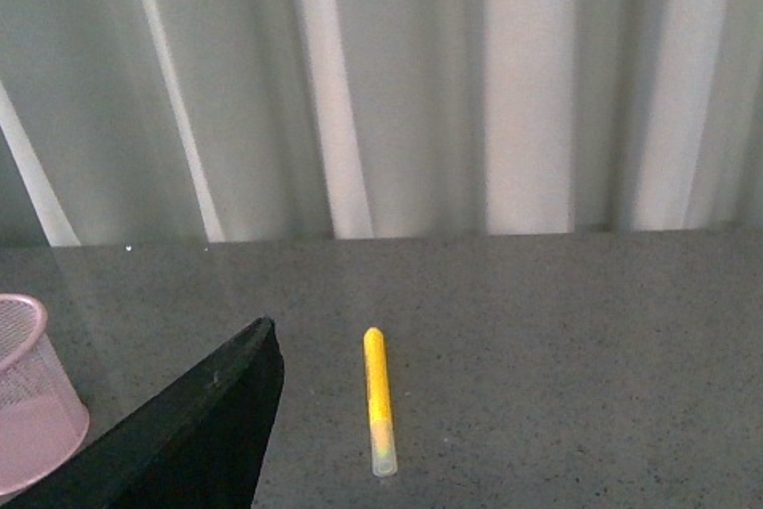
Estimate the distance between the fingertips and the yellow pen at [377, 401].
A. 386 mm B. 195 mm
A
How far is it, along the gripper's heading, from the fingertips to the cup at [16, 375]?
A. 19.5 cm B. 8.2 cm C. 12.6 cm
A
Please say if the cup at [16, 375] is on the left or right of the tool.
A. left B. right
A
